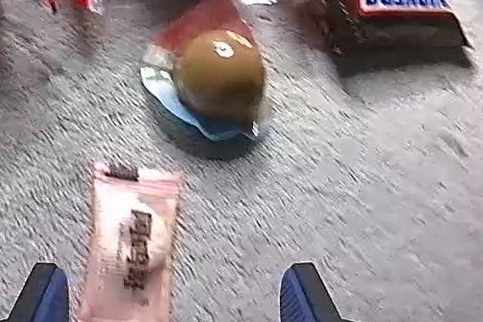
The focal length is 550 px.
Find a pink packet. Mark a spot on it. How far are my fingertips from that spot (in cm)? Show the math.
Where the fingertips would meet: at (173, 276), depth ~ 13.1 cm
Pink packet: at (123, 316), depth ~ 12.7 cm
Ahead = object depth - fingertip depth = 12.7 - 13.1 = -0.4 cm
Right of the fingertips ~ -1.2 cm
Down from the fingertips ~ 0.9 cm
Total distance = sqrt(ahead**2 + right**2 + down**2) = sqrt((-0.4)**2 + (-1.2)**2 + 0.9**2) = 1.6 cm
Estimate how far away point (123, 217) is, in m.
0.139
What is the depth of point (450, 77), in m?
0.200
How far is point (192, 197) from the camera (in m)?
0.147
